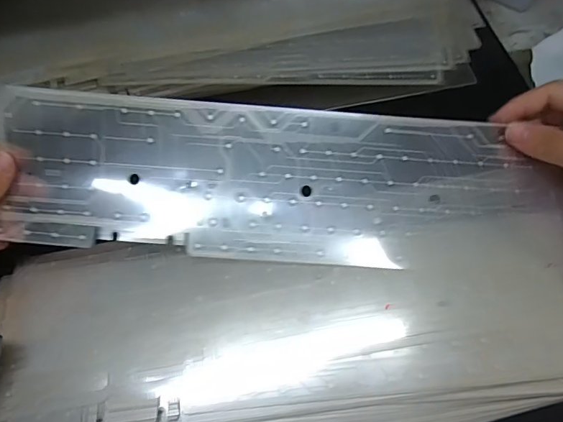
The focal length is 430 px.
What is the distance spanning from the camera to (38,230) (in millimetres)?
302

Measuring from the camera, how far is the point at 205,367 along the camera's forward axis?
0.273 m

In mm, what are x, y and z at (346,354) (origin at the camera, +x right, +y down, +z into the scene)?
(43, 94, 273)

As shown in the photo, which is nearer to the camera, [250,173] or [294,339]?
[294,339]

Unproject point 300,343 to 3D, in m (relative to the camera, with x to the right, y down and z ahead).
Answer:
(0.013, 0.088, 0.278)

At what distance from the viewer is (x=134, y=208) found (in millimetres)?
312

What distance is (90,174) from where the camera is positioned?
12.41 inches

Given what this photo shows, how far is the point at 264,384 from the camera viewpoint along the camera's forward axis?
0.874 ft

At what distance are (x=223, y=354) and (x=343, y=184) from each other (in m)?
0.146

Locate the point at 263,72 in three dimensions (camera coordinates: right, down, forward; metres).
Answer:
(-0.014, -0.111, 0.357)

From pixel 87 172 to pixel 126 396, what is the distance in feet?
0.522

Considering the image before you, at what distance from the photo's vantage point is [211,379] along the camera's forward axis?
269 millimetres

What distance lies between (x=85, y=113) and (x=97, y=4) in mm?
213

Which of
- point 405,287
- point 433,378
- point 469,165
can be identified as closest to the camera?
point 433,378

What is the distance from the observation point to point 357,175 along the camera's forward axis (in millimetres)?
318

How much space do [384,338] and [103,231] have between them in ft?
0.682

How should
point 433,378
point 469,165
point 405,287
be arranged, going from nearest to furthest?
point 433,378
point 405,287
point 469,165

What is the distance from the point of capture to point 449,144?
32.3 cm

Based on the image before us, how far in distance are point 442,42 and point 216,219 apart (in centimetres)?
23.4

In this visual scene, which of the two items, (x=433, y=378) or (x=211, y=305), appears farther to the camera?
(x=211, y=305)

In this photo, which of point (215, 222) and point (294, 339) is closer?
point (294, 339)

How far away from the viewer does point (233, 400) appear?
26.2 cm

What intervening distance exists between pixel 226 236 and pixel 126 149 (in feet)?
0.317
